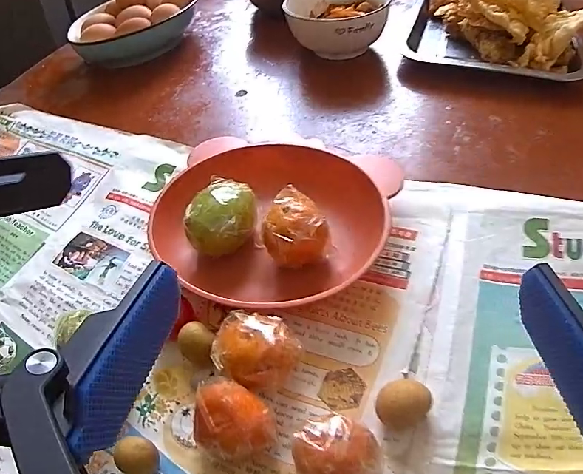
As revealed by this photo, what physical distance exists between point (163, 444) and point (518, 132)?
0.337 metres

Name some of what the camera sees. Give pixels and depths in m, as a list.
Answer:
- wrapped green fruit [220,217]: 0.266 m
- wrapped orange [297,226]: 0.254 m
- orange plate [177,191]: 0.310 m

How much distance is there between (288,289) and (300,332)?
29 mm

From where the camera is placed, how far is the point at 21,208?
0.124 metres

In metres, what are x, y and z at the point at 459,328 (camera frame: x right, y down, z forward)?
(0.090, 0.053, 0.235)

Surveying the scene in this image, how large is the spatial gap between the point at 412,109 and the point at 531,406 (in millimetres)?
265

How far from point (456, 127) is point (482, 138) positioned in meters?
0.025

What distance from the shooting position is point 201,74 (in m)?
0.463

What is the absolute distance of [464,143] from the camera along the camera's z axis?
13.11 inches

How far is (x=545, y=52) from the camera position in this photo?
35.5 centimetres

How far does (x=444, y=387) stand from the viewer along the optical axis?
8.49 inches

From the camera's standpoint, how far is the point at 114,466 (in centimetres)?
21.0

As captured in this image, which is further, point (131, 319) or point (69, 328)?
point (69, 328)

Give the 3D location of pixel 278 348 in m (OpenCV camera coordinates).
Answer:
(-0.007, 0.054, 0.215)

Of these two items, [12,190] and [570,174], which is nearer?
[12,190]

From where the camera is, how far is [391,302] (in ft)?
0.832

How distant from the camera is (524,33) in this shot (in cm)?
36.3

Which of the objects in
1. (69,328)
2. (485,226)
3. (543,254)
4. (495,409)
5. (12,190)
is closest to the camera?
(12,190)
